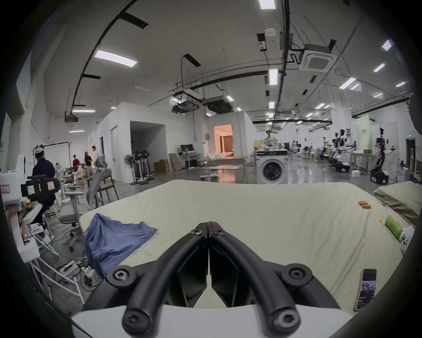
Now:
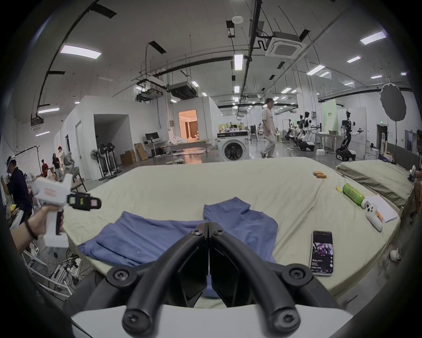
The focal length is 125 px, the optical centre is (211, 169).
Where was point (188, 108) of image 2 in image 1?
[223, 122]
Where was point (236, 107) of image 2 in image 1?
[270, 123]
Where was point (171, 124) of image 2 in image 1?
[206, 137]
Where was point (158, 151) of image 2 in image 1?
[192, 163]
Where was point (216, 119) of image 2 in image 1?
[251, 134]
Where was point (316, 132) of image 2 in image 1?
[351, 151]
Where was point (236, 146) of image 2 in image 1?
[275, 165]
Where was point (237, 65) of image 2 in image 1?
[272, 80]
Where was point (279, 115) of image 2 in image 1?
[313, 132]
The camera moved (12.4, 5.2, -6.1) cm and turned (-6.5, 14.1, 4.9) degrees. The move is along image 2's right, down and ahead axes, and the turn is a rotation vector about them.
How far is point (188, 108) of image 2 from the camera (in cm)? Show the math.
In image 1: (223, 122)
Lens distortion: too large to triangulate
Depth by eye: about 690.7 cm
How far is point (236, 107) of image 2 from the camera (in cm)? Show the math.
In image 1: (270, 123)
Lens distortion: too large to triangulate
Depth by eye: about 799.4 cm
